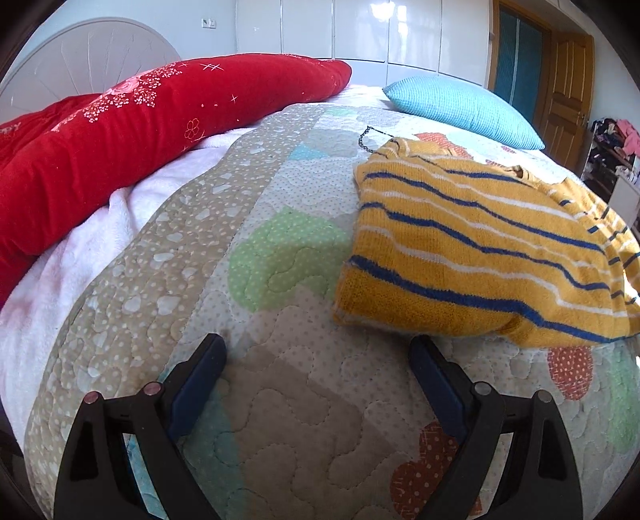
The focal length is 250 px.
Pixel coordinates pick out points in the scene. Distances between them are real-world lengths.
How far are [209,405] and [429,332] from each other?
3.69 inches

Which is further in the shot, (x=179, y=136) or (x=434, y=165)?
(x=179, y=136)

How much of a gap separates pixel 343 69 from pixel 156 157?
932 millimetres

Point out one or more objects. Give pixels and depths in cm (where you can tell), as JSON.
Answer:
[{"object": "blue pillow", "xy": [464, 108], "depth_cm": 39.8}, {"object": "cluttered rack", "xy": [612, 148]}, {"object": "red blanket", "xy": [120, 132]}, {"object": "small yellow knit sweater", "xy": [472, 244], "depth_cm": 11.0}, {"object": "wooden door", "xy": [568, 80]}, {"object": "white fleece", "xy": [80, 256]}]

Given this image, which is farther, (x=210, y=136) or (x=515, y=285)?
(x=210, y=136)

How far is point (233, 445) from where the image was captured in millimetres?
70

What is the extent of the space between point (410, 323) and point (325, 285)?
2.23 inches

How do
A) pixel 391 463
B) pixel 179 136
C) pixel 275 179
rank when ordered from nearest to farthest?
pixel 391 463, pixel 275 179, pixel 179 136

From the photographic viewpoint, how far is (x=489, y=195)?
0.142 m

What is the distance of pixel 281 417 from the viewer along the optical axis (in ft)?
0.265

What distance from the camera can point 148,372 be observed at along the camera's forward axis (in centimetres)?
8.7

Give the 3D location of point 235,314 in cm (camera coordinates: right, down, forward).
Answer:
(-4.1, 2.4, 11.6)

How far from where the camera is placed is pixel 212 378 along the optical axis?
3.37 inches

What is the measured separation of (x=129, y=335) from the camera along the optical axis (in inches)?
3.97

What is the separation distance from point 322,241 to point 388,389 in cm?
10.1

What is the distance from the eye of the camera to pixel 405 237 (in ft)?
0.352

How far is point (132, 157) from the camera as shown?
0.218 metres

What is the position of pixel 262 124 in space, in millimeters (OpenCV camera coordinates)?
(-95, -247, 366)
